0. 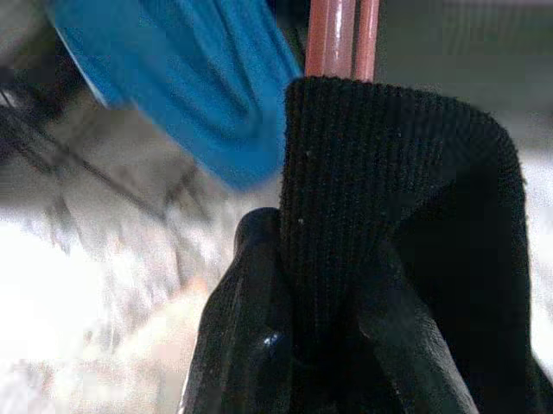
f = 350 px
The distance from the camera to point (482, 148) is 0.066 metres.
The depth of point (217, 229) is 1.166 metres.
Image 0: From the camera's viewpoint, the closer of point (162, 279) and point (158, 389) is point (158, 389).
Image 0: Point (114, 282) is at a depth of 1.197 metres.
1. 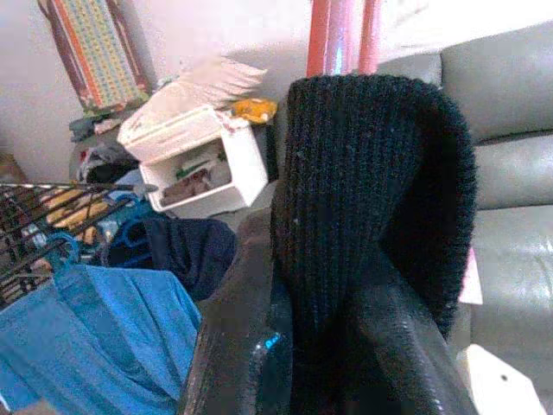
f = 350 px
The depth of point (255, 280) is 0.062 metres.
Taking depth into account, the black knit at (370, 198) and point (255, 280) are 0.025 metres apart.
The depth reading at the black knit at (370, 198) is 0.060 metres.
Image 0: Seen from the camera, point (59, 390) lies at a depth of 1.048 metres.
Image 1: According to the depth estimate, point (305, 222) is 0.061 metres from the camera.
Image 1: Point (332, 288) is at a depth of 0.062 metres.
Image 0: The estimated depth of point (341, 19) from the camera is 0.068 metres.
